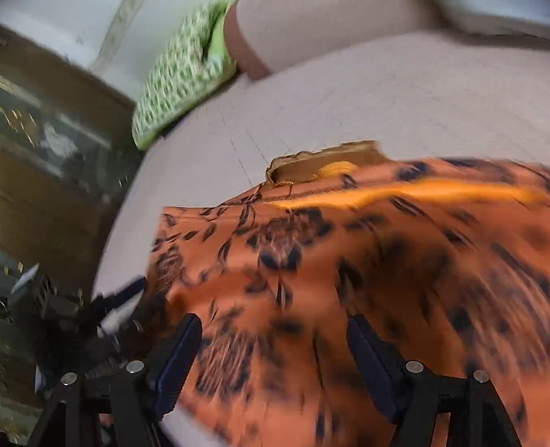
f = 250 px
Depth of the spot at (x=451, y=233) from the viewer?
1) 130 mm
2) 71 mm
1) 130 mm
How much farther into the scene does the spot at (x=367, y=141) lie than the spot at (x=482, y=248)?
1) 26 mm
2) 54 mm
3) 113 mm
3) 113 mm
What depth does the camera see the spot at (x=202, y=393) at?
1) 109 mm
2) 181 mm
2) 181 mm
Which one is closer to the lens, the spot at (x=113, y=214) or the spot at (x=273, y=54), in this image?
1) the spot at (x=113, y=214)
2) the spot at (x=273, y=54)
2) the spot at (x=273, y=54)
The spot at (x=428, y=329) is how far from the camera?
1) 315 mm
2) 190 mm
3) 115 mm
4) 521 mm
3) 115 mm
